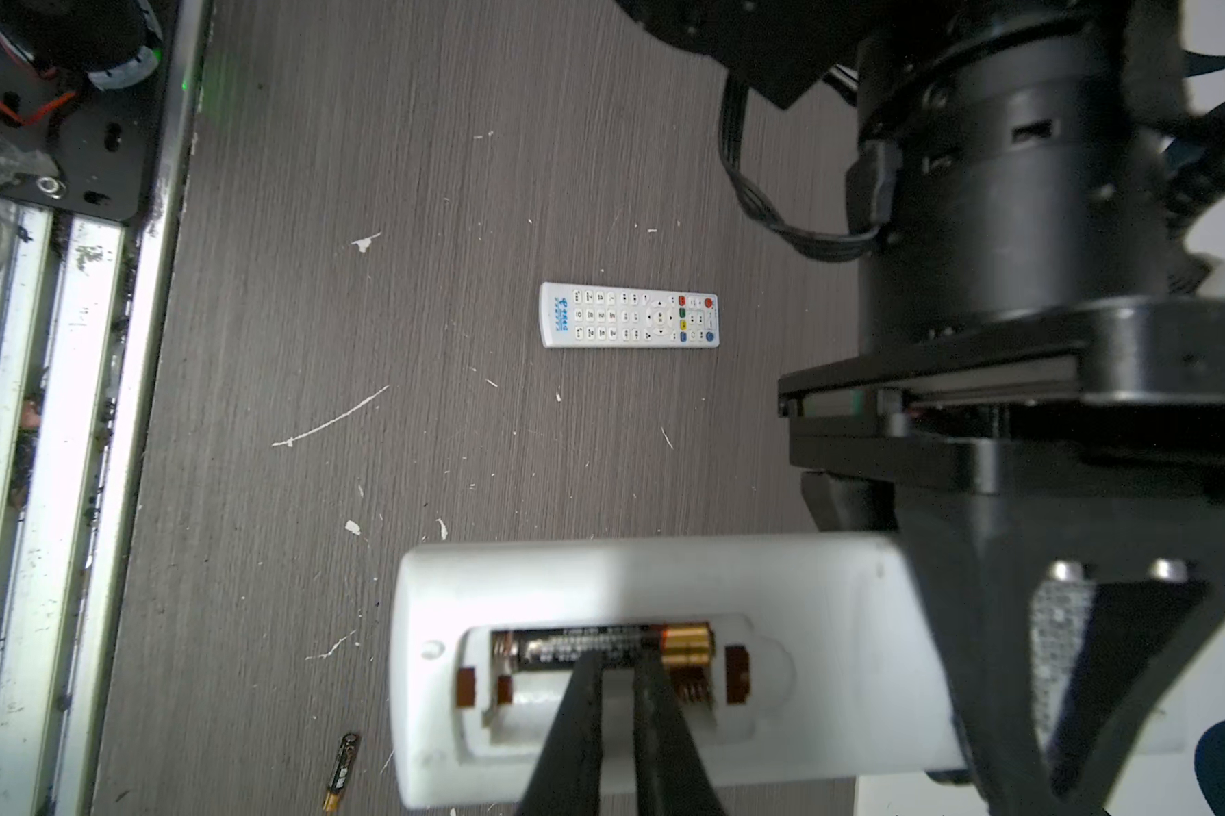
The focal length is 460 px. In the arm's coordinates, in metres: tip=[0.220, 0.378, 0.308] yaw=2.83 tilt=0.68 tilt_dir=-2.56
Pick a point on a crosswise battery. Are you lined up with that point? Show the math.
Crosswise battery: pixel (557, 645)
Where the gripper would land if it went straight down: (616, 671)
Offset right in the picture ≈ -0.011 m
Offset up in the picture ≈ 0.005 m
Picture right, in the arm's axes = (cos(yaw), sin(yaw)) = (cos(2.83), sin(2.83)) = (-0.952, 0.307)
Picture up, in the arm's axes = (-sin(yaw), cos(yaw)) = (-0.307, -0.952)
Move = offset right × picture right + offset up × picture up = -0.011 × (-0.952, 0.307) + 0.005 × (-0.307, -0.952) = (0.009, -0.008) m
Goal = tip + move = (0.220, 0.378) + (0.009, -0.008) = (0.229, 0.370) m
Length of the move = √(0.009² + (-0.008)²) = 0.012 m
Lined up (within 0.02 m)? 0.012 < 0.02, so yes
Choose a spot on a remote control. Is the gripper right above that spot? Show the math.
Remote control: pixel (635, 577)
Where the gripper would land if it went straight down: (616, 671)
Offset right in the picture ≈ 0.005 m
Offset up in the picture ≈ 0.016 m
Picture right, in the arm's axes = (cos(yaw), sin(yaw)) = (cos(2.83), sin(2.83)) = (-0.952, 0.307)
Picture up, in the arm's axes = (-sin(yaw), cos(yaw)) = (-0.307, -0.952)
Move = offset right × picture right + offset up × picture up = 0.005 × (-0.952, 0.307) + 0.016 × (-0.307, -0.952) = (-0.010, -0.014) m
Goal = tip + move = (0.220, 0.378) + (-0.010, -0.014) = (0.210, 0.364) m
Length of the move = √((-0.010)² + (-0.014)²) = 0.017 m
Lined up (within 0.02 m)? 0.017 < 0.02, so yes
